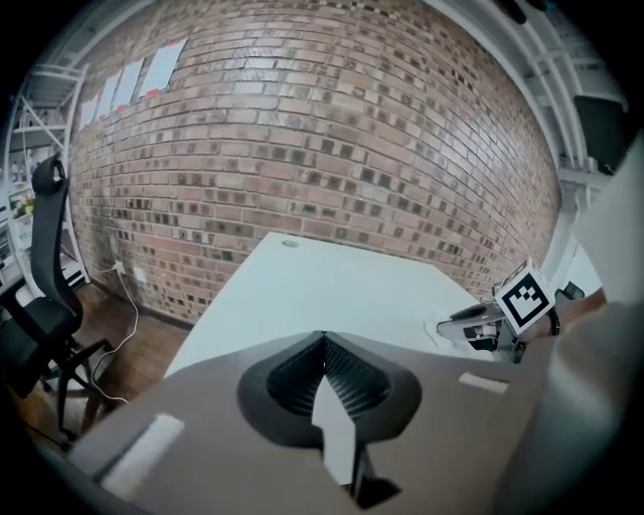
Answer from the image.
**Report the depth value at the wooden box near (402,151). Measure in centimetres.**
not in frame

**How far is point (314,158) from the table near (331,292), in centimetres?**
roughly 45.4 centimeters

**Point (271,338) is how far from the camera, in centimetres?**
roughly 17.8 centimeters

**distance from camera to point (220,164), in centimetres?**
roughly 44.9 centimeters

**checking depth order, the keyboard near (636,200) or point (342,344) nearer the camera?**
not found

